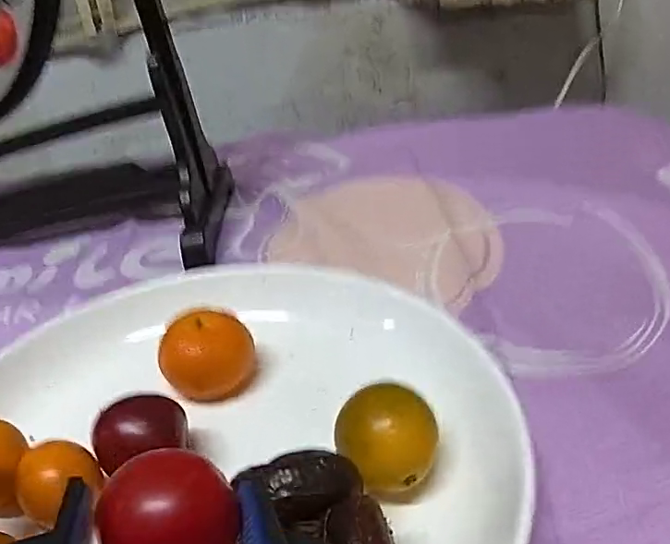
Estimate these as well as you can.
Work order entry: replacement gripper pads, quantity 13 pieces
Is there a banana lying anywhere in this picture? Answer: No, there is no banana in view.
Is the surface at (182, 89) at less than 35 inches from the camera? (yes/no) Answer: yes
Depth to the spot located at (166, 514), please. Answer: approx. 4.0 inches
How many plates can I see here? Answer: There is one plate.
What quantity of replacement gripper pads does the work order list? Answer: The work order lists 13 pieces.
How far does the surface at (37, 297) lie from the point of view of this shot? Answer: approx. 14.0 inches
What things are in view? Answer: White plate, small orange fruits, red round fruits, dark wrinkled fruits, yellowish-green round fruit, black stand, purple cloth, gripper tips
